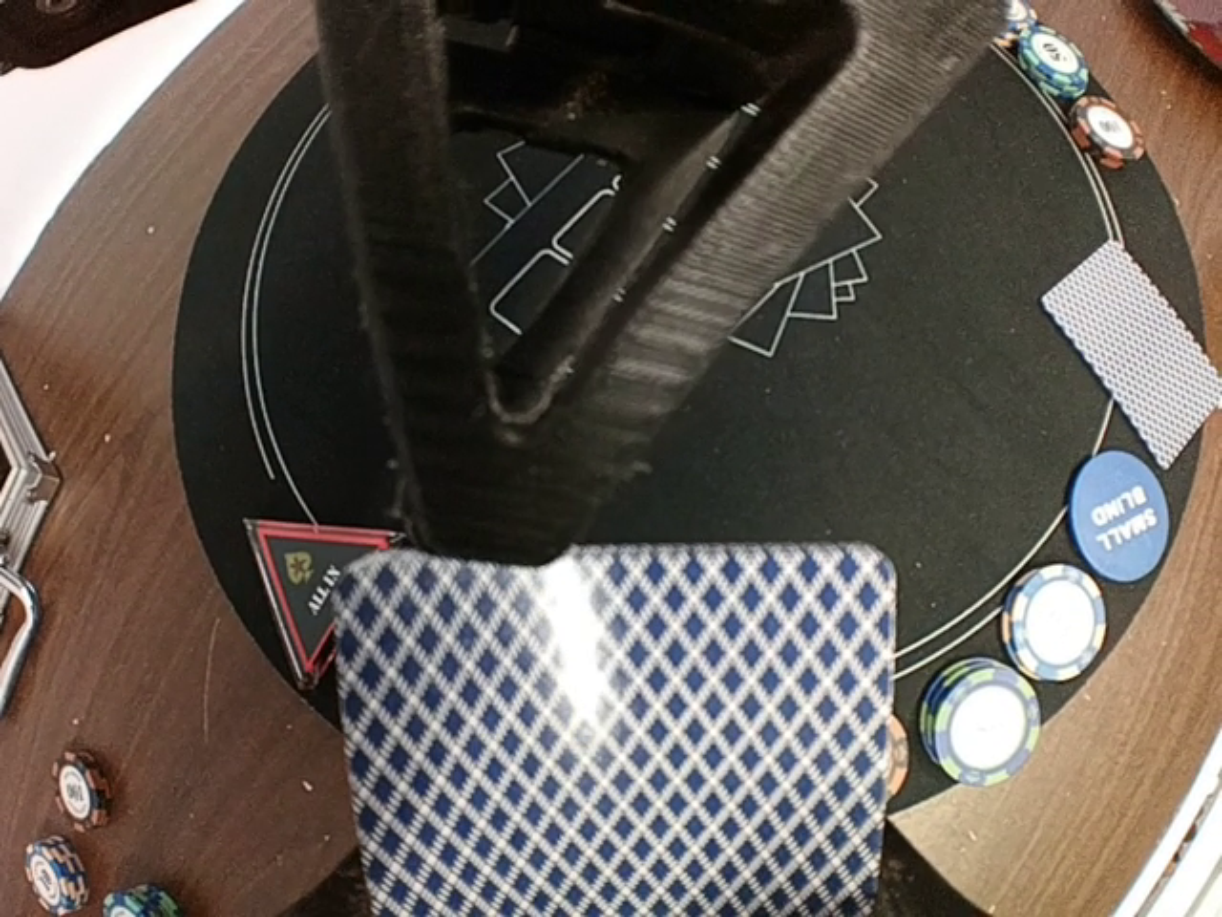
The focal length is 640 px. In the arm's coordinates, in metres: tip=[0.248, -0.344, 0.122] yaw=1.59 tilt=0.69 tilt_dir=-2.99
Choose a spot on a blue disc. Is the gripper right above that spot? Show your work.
Blue disc: at (1117, 501)
Going straight down, the gripper lands at: (634, 810)
Offset right in the picture: about 0.167 m
Offset up in the picture: about 0.068 m
Picture right, in the arm's axes = (cos(yaw), sin(yaw)) = (cos(1.59), sin(1.59)) = (-0.019, 1.000)
Picture up, in the arm's axes = (-sin(yaw), cos(yaw)) = (-1.000, -0.019)
Move = offset right * picture right + offset up * picture up = 0.167 * (-0.019, 1.000) + 0.068 * (-1.000, -0.019) = (-0.071, 0.166) m
New position = tip + move = (0.248, -0.344) + (-0.071, 0.166) = (0.177, -0.178) m
Length of the move = sqrt((-0.071)^2 + 0.166^2) = 0.181 m
Lined up (within 0.02 m)? 0.181 >= 0.02, so no
